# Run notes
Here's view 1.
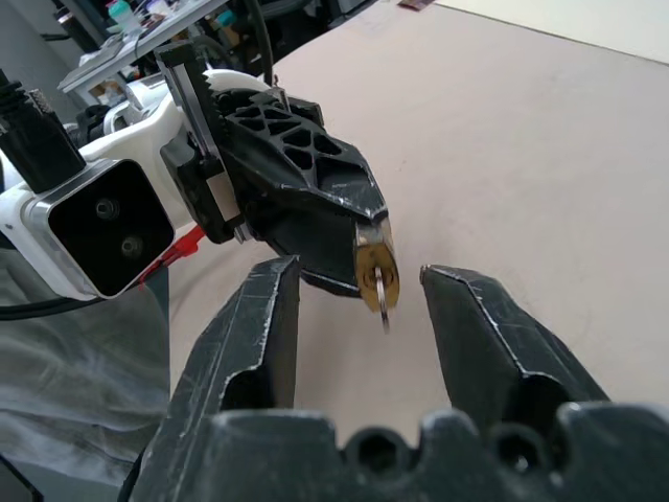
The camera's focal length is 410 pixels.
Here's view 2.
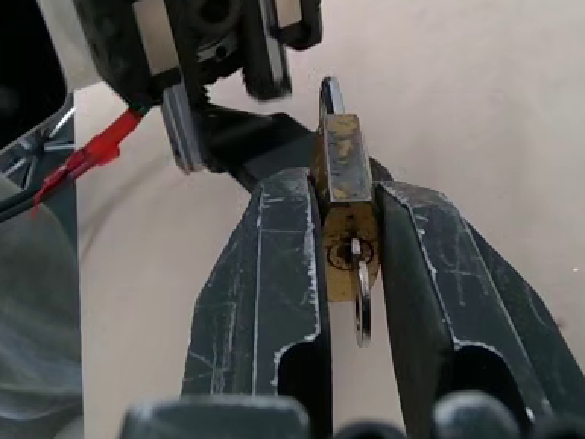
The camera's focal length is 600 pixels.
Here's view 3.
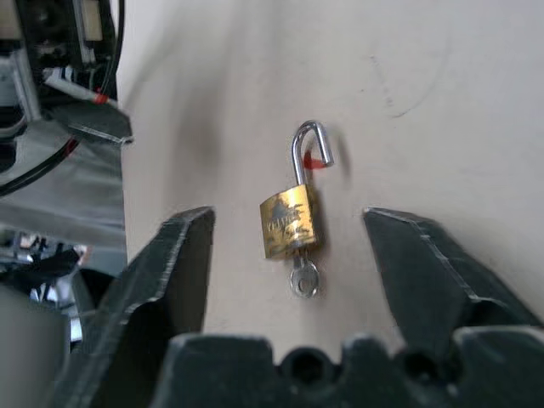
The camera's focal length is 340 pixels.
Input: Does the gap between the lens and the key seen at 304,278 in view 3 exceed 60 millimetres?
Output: Yes.
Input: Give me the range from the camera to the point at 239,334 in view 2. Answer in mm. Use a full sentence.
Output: The photo places the point at 239,334 in view 2 at a depth of 64 millimetres.
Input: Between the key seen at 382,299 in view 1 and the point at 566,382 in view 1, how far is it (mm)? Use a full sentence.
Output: From the point at 566,382 in view 1 to the key seen at 382,299 in view 1 it is 52 millimetres.
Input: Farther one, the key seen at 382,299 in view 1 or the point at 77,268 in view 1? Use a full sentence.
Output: Between the point at 77,268 in view 1 and the key seen at 382,299 in view 1, the one that lies farther from the camera is the point at 77,268 in view 1.
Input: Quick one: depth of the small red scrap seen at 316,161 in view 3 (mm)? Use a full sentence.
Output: Seen from the camera, the small red scrap seen at 316,161 in view 3 lies at a depth of 135 millimetres.
